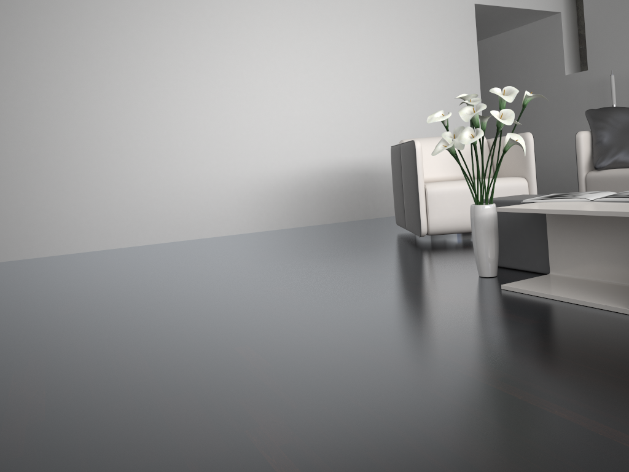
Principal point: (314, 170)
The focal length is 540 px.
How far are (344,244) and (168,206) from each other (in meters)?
1.68

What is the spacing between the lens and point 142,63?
4.46 metres

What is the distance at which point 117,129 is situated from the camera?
4.35 metres

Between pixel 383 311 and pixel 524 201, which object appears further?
pixel 524 201

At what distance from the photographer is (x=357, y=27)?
17.6 feet

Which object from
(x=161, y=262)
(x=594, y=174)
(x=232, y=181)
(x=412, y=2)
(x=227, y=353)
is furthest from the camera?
(x=412, y=2)

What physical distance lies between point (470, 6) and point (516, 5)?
0.71 metres

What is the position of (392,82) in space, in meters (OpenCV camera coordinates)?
(0.80, -0.91, 5.54)

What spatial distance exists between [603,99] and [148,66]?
504cm

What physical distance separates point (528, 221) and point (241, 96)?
10.1 feet

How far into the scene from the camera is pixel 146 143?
14.6 ft

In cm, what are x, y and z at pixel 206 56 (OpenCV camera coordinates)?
(-94, -100, 470)

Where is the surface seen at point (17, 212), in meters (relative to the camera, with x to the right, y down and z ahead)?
(-2.21, 0.31, 4.02)

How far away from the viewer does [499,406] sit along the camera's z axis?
1.10 m

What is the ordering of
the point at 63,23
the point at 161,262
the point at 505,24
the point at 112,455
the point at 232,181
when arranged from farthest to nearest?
the point at 505,24 > the point at 232,181 > the point at 63,23 > the point at 161,262 > the point at 112,455

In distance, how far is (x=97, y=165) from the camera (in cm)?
428

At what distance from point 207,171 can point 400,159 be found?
1744 millimetres

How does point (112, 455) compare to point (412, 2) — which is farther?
point (412, 2)

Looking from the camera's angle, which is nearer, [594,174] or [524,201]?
[524,201]

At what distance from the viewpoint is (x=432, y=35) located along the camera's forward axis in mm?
5789

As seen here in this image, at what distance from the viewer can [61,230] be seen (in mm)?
4149

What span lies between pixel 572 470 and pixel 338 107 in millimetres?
4533

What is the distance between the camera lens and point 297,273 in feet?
8.91
